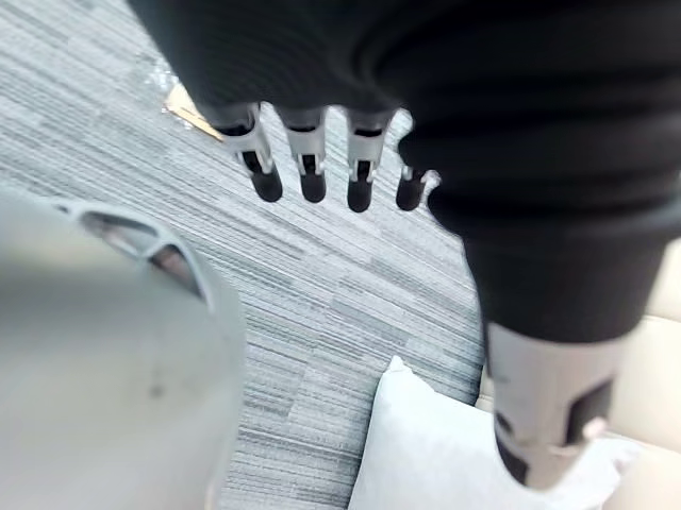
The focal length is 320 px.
Can you measure pixel (337, 379) to the white cushion at (426, 457) in mm? No need to be exact. 199
Is pixel (87, 295) more remote from the camera than pixel (337, 379)? Reply YES or NO. NO
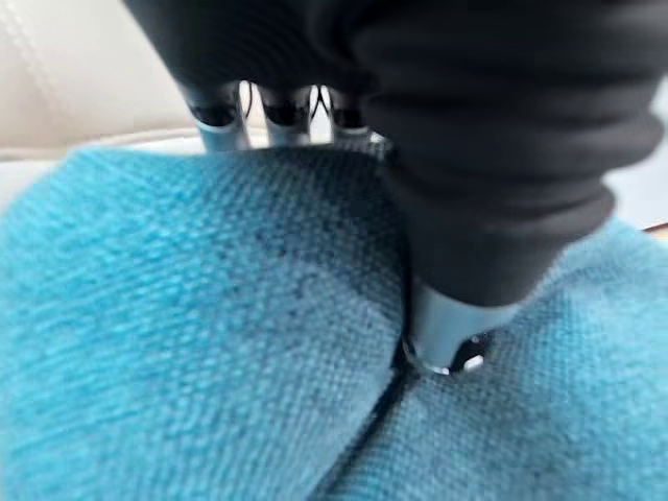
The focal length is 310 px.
Can you measure pixel (27, 342) to the teal cloth at (189, 344) in mm? No need to be exact. 32
